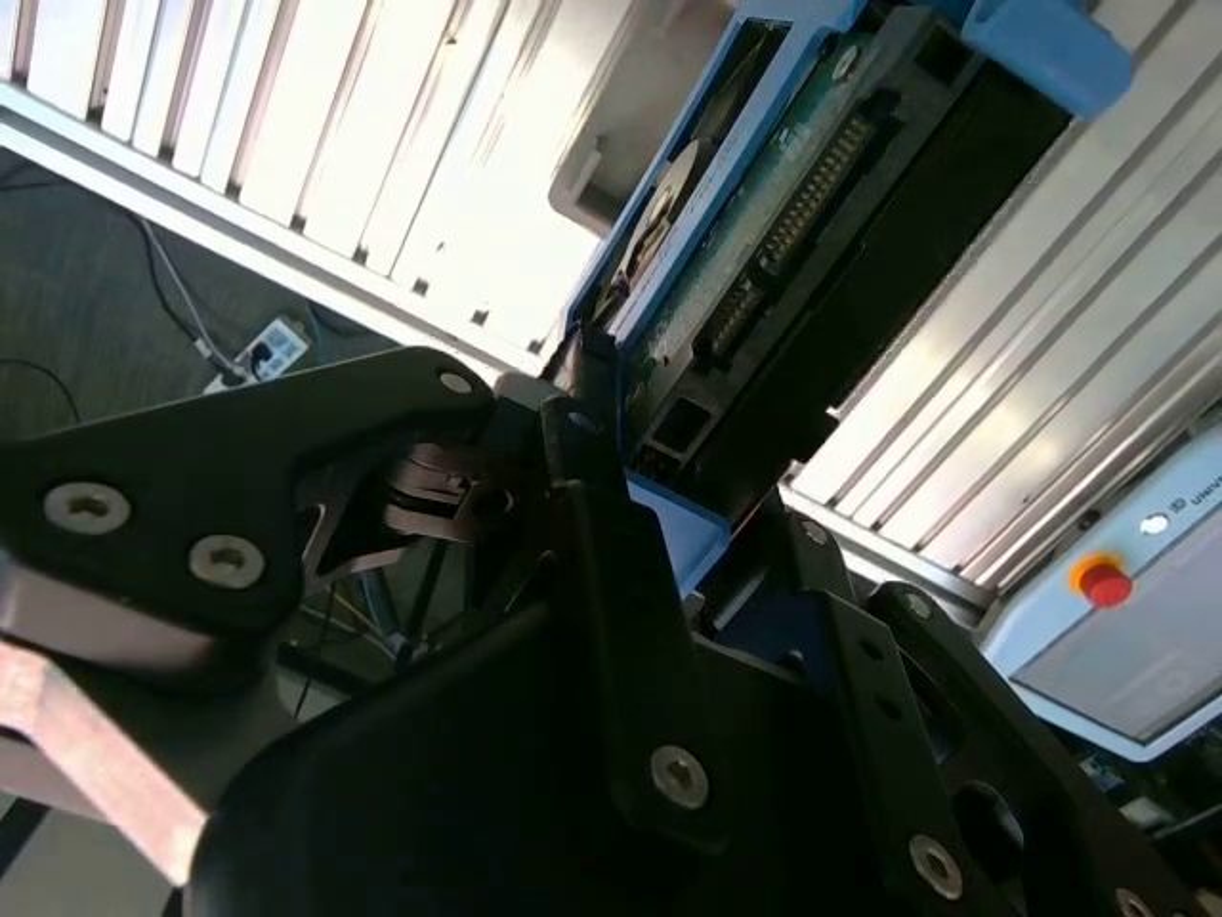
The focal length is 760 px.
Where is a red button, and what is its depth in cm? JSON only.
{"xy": [1104, 583], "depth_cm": 49.9}
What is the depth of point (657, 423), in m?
0.13
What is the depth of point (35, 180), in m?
1.26
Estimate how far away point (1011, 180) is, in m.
0.11
